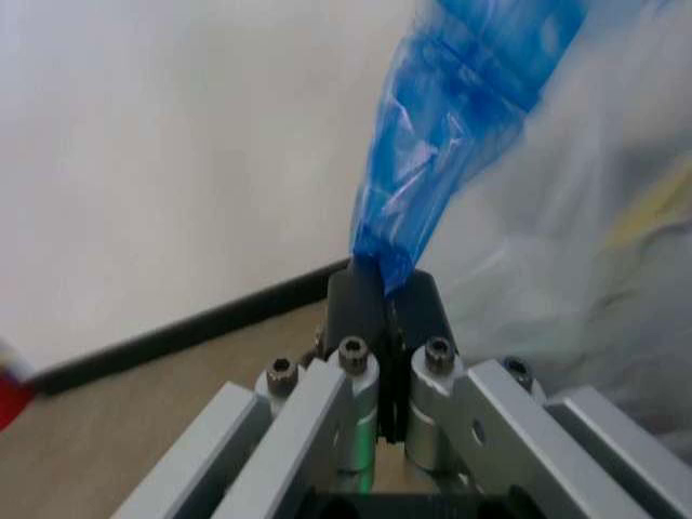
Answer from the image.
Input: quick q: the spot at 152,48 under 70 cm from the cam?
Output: yes
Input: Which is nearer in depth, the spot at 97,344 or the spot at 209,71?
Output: the spot at 209,71
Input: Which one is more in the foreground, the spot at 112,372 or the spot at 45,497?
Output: the spot at 45,497
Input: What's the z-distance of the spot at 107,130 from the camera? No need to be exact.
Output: 46 cm
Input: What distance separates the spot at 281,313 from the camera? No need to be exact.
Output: 64 cm
